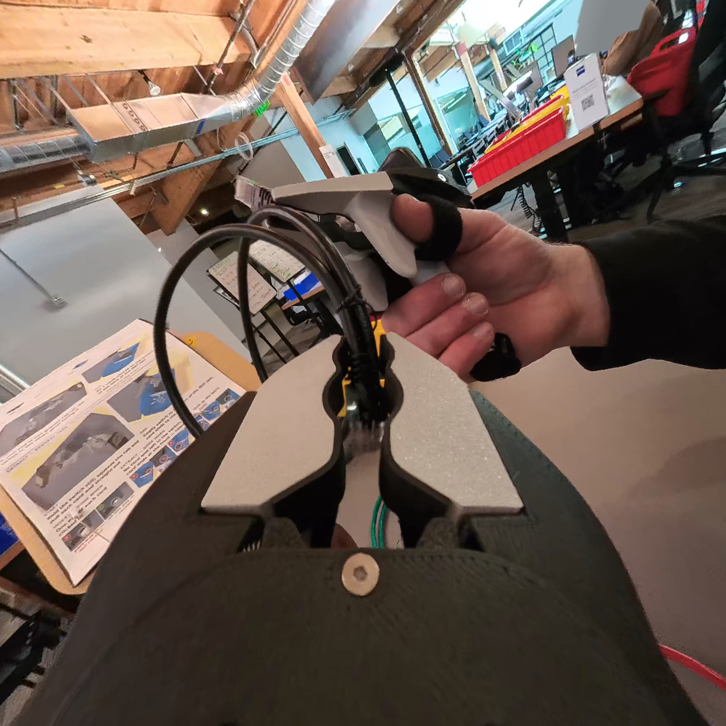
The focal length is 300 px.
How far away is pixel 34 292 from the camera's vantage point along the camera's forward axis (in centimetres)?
335.2

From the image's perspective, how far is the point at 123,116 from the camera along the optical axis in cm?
273.7

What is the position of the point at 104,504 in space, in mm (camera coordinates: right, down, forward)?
(-331, 182, 391)

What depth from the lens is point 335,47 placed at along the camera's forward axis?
3.569 meters

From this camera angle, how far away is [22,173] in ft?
10.054

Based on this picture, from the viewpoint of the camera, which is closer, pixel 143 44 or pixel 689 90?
pixel 689 90

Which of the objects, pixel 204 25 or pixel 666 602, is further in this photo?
pixel 204 25

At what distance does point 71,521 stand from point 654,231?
0.650 meters

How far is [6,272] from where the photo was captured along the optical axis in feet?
10.613

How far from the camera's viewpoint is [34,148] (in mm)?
2340

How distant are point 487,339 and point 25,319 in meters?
4.836

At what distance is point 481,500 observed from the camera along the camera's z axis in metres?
0.064

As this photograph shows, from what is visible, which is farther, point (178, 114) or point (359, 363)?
point (178, 114)

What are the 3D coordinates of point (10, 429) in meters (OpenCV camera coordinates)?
(-0.525, 0.099, 0.454)

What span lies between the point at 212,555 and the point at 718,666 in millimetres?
307

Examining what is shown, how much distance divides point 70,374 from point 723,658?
2.711 ft

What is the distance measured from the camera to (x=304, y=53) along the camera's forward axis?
3.801m

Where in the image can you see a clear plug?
(361, 434)
